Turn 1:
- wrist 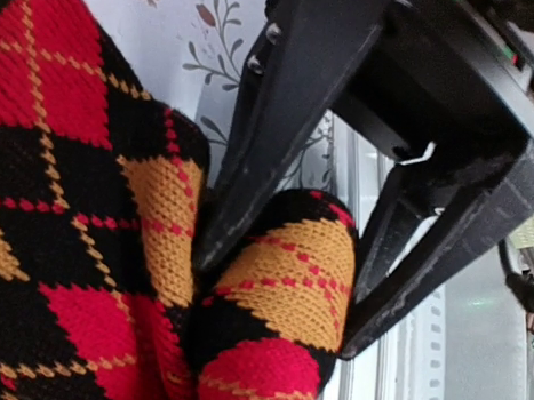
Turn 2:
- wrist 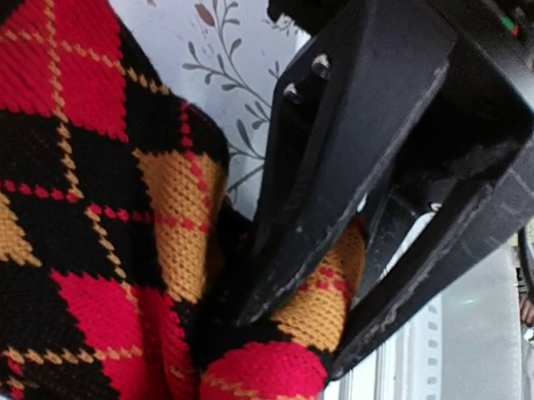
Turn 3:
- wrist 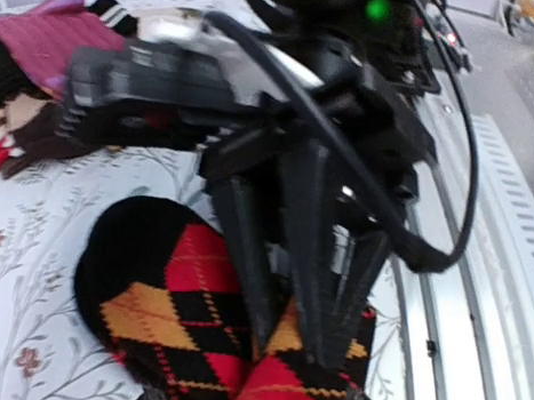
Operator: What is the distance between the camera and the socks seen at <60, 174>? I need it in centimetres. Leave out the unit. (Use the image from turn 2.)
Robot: 7.3
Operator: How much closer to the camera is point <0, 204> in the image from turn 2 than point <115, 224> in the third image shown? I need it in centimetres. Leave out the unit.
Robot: 13.0
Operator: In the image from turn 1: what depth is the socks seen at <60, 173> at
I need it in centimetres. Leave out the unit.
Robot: 7.5
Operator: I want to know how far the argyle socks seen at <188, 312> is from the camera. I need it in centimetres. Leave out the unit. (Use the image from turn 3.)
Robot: 17.2
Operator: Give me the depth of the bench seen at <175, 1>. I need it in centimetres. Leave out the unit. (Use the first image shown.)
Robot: 12.6
